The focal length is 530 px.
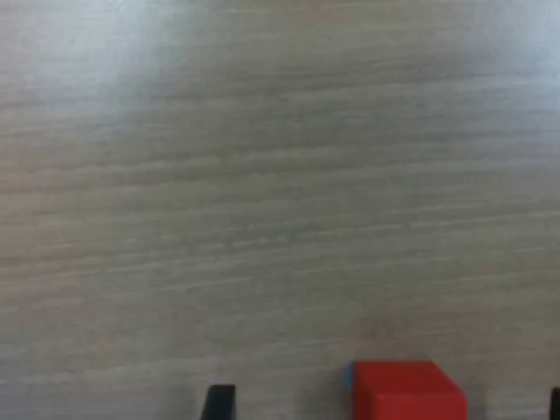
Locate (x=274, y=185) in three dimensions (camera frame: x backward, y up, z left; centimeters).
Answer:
(-16.1, 0.8, 0.1)

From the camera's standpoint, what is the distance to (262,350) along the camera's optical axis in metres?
0.164

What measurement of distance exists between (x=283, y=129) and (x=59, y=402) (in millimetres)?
106

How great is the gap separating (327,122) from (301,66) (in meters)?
0.018

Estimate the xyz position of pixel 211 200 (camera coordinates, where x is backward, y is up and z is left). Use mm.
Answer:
(-160, 3, 20)

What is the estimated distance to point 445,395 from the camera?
14.2 centimetres

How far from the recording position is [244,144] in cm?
16.0

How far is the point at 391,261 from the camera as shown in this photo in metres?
0.164

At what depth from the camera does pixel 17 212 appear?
15.7 centimetres

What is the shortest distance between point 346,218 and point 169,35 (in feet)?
0.246

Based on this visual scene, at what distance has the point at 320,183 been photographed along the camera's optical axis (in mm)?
162

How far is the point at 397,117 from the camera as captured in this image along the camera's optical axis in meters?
0.162

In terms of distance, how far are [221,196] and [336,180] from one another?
35 mm

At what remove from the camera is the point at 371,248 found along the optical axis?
0.164m

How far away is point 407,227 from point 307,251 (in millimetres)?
31

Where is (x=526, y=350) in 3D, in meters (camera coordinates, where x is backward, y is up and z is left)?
(-0.168, -0.043, -0.077)

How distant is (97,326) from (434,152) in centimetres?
11.4

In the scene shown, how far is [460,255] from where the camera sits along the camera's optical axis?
165mm
